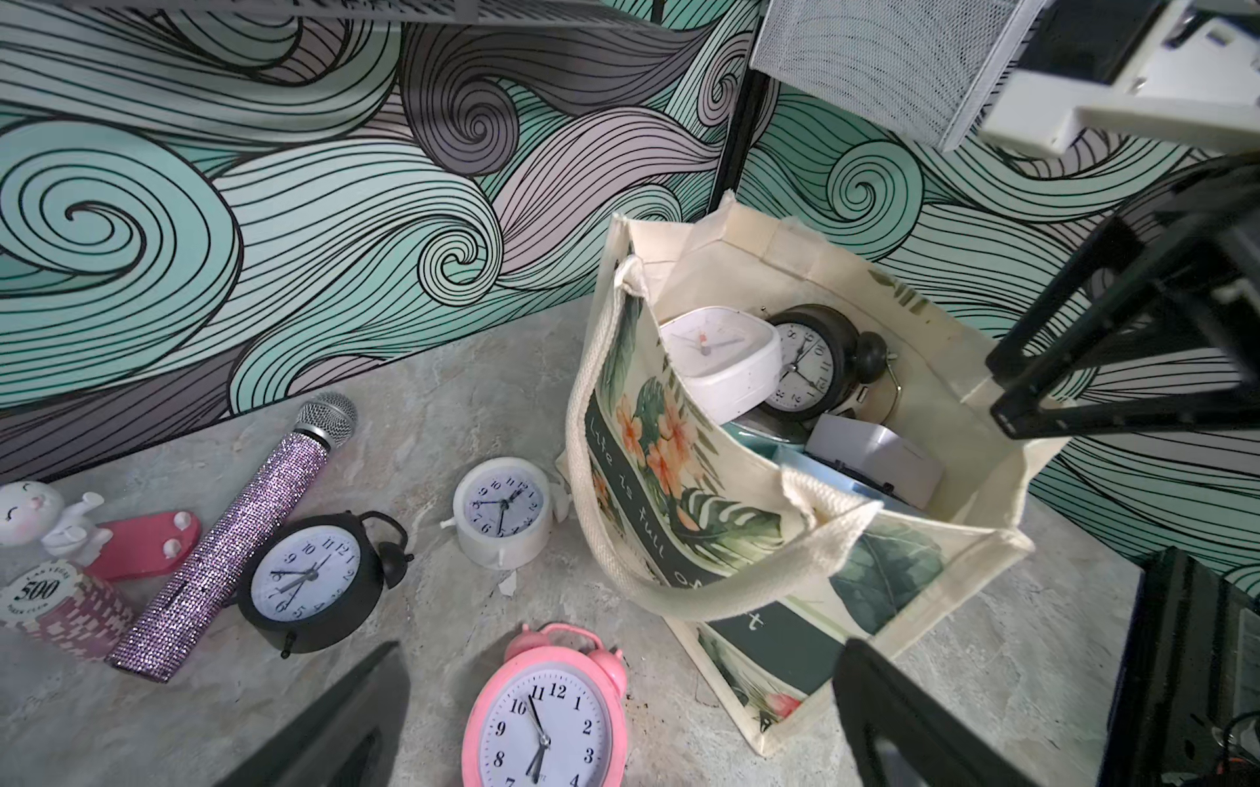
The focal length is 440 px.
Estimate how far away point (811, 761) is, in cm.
32.6
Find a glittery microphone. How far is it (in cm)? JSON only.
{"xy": [164, 635], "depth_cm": 30.2}
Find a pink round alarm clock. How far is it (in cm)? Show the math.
Position in the image: (545, 733)
Edge pixels: (474, 705), (621, 705)
Apparent size = 621 − 474 = 147 px
True size ≈ 9.9 cm
Distance from the camera = focal length × true size ÷ apparent size = 440 × 9.9 ÷ 147 = 29.6 cm
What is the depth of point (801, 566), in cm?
17.2
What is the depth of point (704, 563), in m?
0.23
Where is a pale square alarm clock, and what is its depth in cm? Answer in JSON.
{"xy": [719, 345], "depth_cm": 32.6}
